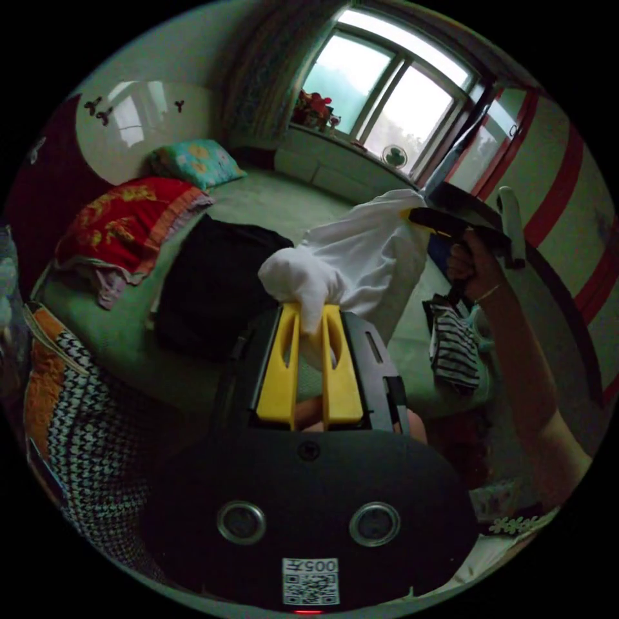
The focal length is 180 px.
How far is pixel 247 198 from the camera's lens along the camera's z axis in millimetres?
897

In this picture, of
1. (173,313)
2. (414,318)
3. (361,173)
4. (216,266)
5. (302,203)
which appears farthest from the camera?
(361,173)

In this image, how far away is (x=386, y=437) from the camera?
50mm

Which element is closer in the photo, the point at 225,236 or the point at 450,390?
the point at 225,236

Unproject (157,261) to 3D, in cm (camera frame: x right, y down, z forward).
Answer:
(-51.1, -17.4, 45.0)

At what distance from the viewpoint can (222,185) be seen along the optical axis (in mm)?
912

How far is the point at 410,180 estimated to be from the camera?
1493 millimetres

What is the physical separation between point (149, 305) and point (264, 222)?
24.75 inches

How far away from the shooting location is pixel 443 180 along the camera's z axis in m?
1.171

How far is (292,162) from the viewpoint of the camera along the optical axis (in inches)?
54.99

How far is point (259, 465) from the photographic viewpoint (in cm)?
4.2

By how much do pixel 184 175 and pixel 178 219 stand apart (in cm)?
31.8

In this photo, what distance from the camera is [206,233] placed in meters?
0.427

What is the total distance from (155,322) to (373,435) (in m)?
0.478

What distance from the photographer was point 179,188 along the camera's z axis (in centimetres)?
55.5

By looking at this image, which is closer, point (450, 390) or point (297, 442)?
point (297, 442)

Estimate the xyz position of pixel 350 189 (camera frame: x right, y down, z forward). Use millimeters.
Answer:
(392, -1312, 1618)

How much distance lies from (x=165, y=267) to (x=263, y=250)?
1.083ft

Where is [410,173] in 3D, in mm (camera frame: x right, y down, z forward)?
(1210, -1746, 1654)

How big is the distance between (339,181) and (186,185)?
149.9cm

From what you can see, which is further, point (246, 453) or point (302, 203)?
point (302, 203)

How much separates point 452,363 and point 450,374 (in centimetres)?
4.5

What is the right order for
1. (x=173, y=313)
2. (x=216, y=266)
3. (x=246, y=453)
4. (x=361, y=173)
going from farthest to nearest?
(x=361, y=173)
(x=216, y=266)
(x=173, y=313)
(x=246, y=453)
